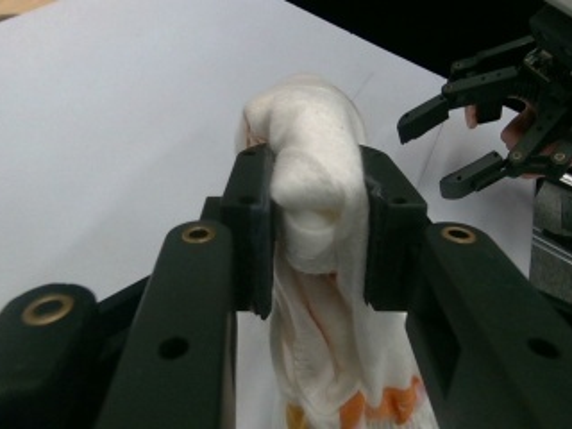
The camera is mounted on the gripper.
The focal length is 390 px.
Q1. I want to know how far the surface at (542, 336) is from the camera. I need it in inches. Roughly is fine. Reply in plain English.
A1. The depth of the surface at (542, 336) is 2 in.

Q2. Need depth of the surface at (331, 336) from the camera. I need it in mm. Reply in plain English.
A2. The surface at (331, 336) sits 96 mm from the camera.

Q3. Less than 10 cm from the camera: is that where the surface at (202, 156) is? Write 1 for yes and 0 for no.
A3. 0

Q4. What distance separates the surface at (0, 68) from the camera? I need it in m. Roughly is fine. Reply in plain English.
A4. The depth of the surface at (0, 68) is 0.31 m.

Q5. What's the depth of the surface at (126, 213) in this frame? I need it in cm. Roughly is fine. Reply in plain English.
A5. The distance from the camera to the surface at (126, 213) is 26 cm.

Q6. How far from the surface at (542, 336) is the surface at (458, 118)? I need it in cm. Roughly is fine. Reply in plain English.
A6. In the real scene, the surface at (458, 118) and the surface at (542, 336) are separated by 41 cm, point to point.

